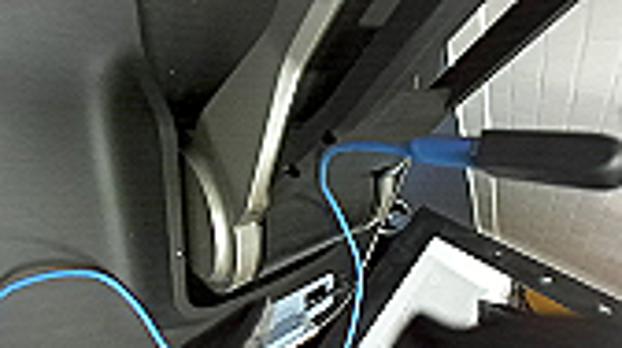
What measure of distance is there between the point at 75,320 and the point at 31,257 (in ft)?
0.196

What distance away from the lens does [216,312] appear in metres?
0.300

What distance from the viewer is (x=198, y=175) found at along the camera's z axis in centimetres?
21.7

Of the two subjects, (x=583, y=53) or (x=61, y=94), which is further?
(x=583, y=53)

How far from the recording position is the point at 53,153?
0.694 feet

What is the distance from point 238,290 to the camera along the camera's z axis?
0.319 m

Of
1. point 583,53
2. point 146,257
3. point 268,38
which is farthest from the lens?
point 583,53

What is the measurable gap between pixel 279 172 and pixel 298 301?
0.262 meters

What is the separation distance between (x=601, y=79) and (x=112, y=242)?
3.677 ft

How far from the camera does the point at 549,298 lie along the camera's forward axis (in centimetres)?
77.6

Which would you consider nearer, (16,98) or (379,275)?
(16,98)

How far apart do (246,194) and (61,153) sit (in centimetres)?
12.7

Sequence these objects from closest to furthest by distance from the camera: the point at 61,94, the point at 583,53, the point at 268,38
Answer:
the point at 268,38, the point at 61,94, the point at 583,53

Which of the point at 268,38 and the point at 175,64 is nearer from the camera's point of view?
the point at 268,38

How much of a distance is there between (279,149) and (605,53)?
98.9cm

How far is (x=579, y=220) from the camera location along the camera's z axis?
1.334 metres

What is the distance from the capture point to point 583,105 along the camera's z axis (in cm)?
93.0

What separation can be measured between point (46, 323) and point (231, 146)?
0.605 ft

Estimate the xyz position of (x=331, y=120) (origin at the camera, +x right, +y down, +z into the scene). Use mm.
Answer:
(12, -31, 166)

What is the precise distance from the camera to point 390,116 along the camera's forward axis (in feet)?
0.600

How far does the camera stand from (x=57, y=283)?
22.8 centimetres

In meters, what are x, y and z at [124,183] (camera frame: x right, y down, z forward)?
(-0.130, 0.000, 0.236)

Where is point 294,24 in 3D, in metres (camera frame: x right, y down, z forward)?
(-0.006, -0.078, 0.162)
